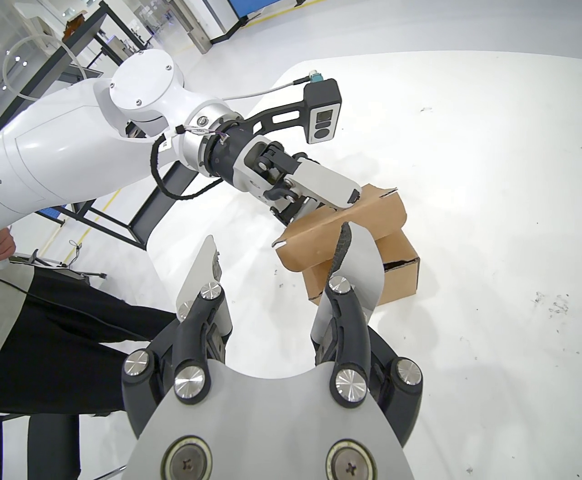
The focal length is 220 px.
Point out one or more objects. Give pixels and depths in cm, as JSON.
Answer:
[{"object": "brown carton", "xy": [395, 268], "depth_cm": 15.8}]

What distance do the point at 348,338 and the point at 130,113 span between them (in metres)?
0.268

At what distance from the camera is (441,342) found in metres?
0.175

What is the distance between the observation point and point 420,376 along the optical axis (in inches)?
2.52

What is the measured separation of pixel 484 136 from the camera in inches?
8.96

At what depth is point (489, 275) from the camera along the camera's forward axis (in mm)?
177

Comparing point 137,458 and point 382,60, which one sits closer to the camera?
point 137,458

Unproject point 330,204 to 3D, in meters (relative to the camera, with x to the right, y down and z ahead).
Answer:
(0.037, -0.020, 0.152)

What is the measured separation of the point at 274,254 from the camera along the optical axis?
0.309 metres

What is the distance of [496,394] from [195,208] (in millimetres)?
496

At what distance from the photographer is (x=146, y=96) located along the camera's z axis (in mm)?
203

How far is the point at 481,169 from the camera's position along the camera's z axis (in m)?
0.215

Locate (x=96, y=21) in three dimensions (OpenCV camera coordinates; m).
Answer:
(-0.686, -0.816, 0.746)

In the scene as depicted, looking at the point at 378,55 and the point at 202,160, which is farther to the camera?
the point at 378,55

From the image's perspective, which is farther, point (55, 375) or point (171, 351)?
point (55, 375)

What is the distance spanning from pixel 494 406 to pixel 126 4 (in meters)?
4.684

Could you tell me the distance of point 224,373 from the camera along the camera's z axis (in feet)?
0.201

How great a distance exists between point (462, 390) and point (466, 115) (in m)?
0.301
